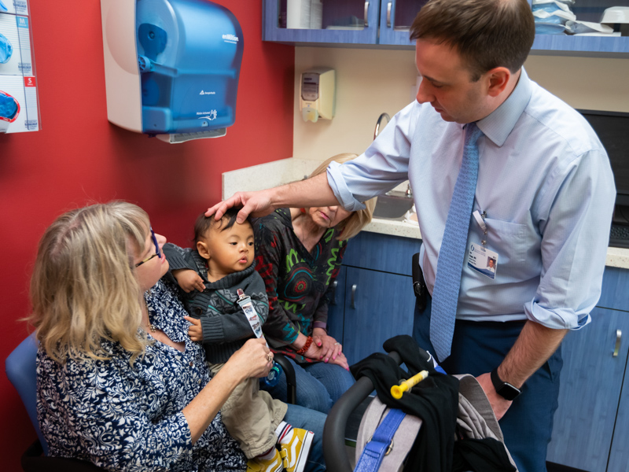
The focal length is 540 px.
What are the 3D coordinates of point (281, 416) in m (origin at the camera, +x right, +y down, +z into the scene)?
(-0.10, 0.55, 1.64)

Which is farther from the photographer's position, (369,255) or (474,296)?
(369,255)

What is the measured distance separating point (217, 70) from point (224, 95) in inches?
4.5

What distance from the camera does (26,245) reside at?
150 cm

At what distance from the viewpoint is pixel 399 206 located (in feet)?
9.12

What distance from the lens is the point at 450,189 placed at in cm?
141

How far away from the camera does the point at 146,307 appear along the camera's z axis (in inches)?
55.6

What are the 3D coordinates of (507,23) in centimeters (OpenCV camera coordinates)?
(39, -43, 110)

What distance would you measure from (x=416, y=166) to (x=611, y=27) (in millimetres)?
1347

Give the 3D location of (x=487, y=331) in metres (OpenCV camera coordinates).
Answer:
(0.46, 0.25, 1.42)

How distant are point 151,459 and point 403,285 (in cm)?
157

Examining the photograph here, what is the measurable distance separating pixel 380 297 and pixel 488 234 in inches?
50.5

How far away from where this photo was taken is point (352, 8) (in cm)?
252

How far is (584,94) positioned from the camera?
8.30 feet

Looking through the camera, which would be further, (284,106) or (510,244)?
(284,106)

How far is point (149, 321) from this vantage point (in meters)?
1.41

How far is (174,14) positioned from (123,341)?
3.13 ft

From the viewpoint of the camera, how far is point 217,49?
1.75 m

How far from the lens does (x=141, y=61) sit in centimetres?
161

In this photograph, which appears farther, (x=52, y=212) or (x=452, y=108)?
(x=52, y=212)

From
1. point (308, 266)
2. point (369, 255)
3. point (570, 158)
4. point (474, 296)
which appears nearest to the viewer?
point (570, 158)

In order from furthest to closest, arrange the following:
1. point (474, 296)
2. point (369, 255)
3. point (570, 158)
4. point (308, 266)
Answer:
point (369, 255) > point (308, 266) > point (474, 296) > point (570, 158)

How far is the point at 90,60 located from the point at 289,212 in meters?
0.84
